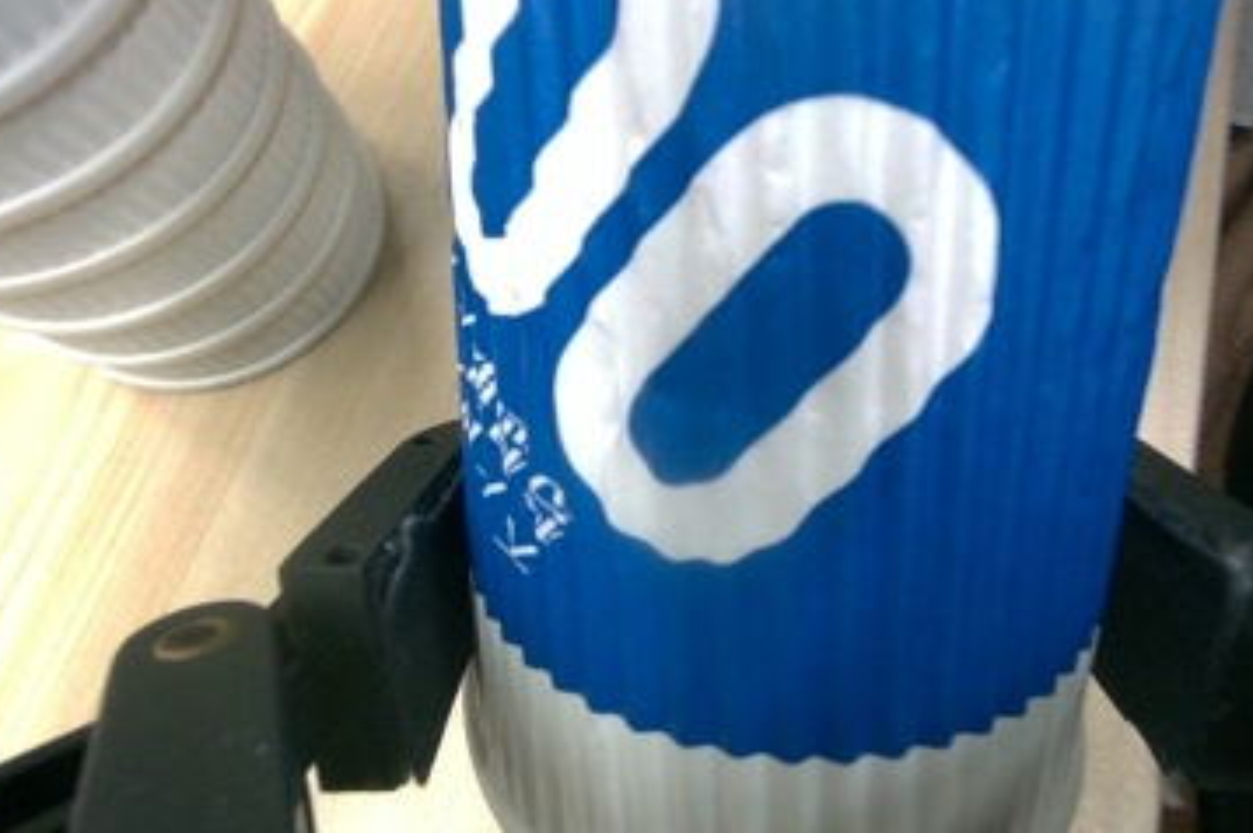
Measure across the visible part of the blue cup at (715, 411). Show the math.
Physical size ~ 5.0 cm
Edges: (463, 411), (1135, 411)
Apparent size = 1135 - 463 = 672 px
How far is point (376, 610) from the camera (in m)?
0.064
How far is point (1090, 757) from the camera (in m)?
0.143
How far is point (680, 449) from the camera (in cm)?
4.9
